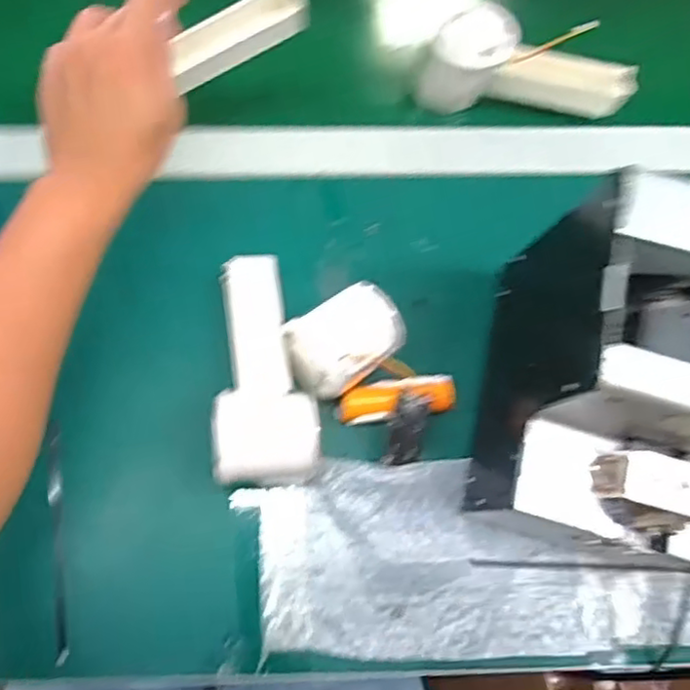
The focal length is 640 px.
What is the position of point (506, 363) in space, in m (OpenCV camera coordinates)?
(0.100, 0.012, 0.455)

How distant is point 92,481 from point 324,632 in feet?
0.582

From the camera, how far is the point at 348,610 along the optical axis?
40.9 cm

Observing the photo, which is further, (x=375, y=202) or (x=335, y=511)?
(x=375, y=202)

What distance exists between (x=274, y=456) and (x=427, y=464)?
0.105 m

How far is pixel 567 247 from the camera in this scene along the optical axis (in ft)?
1.451

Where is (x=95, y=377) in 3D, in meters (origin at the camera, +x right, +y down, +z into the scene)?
(-0.178, 0.023, 0.423)

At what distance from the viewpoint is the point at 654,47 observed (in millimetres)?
1360

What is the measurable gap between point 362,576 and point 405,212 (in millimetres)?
260

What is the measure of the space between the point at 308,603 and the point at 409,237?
0.882 ft

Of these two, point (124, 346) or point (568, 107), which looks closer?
point (124, 346)

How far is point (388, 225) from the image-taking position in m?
0.494

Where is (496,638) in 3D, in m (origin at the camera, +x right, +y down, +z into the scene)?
(0.088, 0.184, 0.426)

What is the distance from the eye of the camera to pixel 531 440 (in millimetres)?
384

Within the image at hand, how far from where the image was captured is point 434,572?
0.424 metres

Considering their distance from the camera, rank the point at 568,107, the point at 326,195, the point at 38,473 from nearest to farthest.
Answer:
the point at 38,473 < the point at 326,195 < the point at 568,107

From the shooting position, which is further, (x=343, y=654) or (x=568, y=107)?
(x=568, y=107)

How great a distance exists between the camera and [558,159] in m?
0.602

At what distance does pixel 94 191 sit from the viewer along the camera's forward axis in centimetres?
32.7

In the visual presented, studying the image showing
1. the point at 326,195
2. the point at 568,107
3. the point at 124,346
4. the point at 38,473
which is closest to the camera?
the point at 38,473

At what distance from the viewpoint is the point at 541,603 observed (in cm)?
43.7

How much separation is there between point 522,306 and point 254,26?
0.255 metres

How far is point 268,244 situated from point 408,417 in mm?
163
